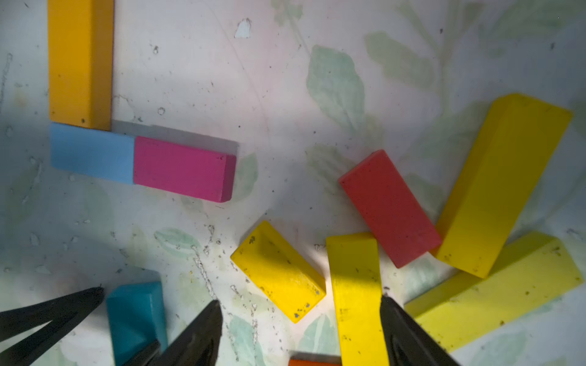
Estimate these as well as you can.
> Range to the spot at pixel (x=446, y=153)? No need to be exact. Don't use digits.
Twelve centimetres.
> What's the camera's distance to the spot at pixel (x=444, y=73)? No need to be exact. Don't use digits.
Twelve centimetres.
> How far from the camera would you say the spot at pixel (x=283, y=178) is? No need to be exact. Don't use digits.
Fourteen centimetres.
> What's the z-distance of the spot at pixel (x=253, y=131) from the camera? No need to be exact. Don't use digits.
Thirteen centimetres.
> Camera distance of the spot at pixel (x=107, y=51)? No need to be exact. Don't use digits.
Thirteen centimetres.
